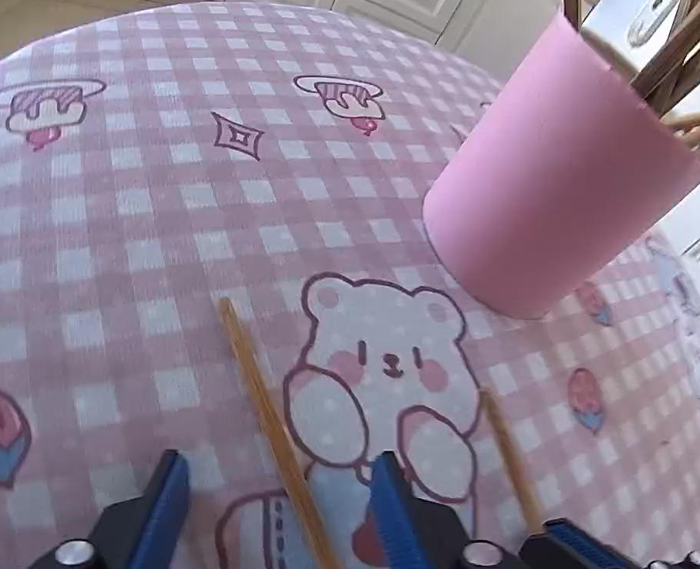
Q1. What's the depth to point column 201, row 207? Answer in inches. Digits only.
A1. 7

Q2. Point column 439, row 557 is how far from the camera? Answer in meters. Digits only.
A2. 0.08

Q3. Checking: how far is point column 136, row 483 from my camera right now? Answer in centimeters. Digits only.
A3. 11

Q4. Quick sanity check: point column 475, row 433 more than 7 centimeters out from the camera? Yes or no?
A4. yes

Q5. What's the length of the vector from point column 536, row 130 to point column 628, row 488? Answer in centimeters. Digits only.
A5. 16

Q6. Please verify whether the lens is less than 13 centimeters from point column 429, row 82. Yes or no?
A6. no

